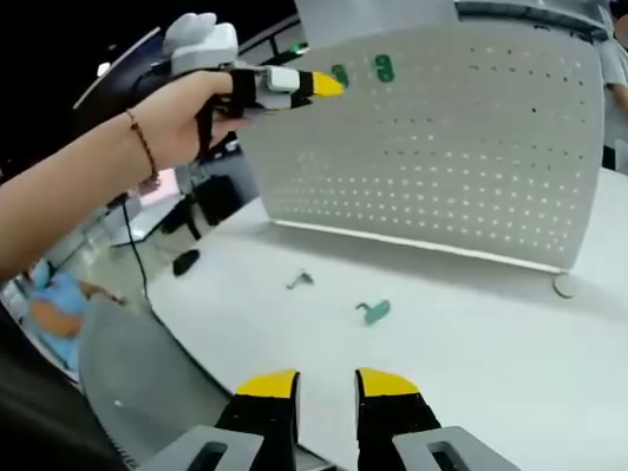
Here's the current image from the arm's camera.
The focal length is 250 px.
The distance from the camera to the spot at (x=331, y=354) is 30.5 cm.
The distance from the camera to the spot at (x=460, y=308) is 29.9 cm.
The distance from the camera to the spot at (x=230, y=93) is 19.8 cm.
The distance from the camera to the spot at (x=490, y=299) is 29.1 cm.
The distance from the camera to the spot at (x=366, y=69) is 31.0 cm.
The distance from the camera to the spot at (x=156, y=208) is 88.1 cm.
